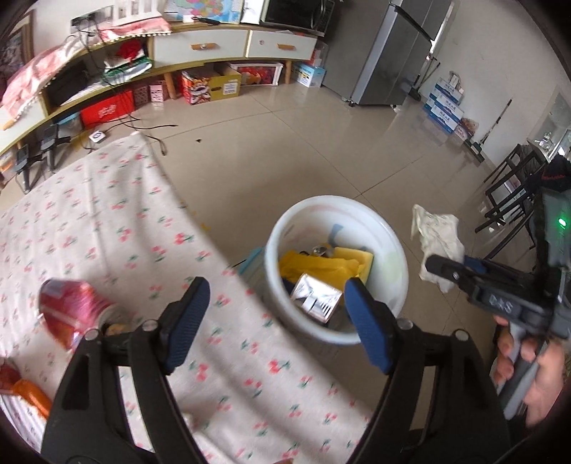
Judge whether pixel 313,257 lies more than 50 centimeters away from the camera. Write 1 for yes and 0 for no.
0
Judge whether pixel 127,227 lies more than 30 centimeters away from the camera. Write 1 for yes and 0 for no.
0
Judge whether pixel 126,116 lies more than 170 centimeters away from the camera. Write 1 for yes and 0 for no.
0
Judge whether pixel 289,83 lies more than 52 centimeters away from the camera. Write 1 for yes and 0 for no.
1
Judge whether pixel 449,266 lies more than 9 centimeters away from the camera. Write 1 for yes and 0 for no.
1
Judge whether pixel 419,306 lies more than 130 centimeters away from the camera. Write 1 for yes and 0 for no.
0
